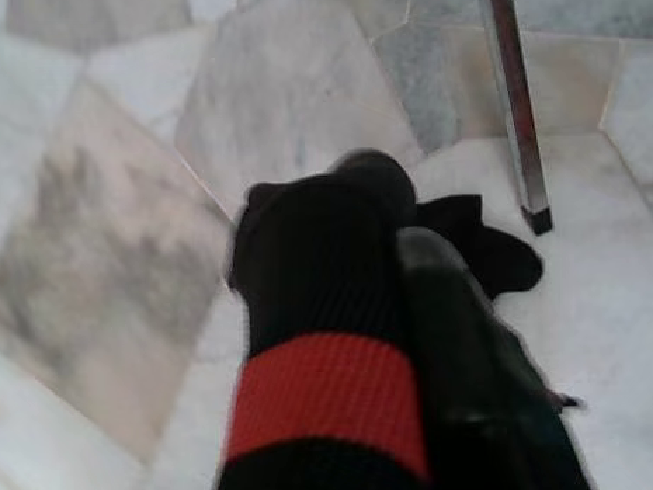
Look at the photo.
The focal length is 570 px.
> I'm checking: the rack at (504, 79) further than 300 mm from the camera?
yep
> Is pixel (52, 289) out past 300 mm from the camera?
yep
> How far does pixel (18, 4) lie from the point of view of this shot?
approximately 875 mm
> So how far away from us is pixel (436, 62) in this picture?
approximately 738 mm
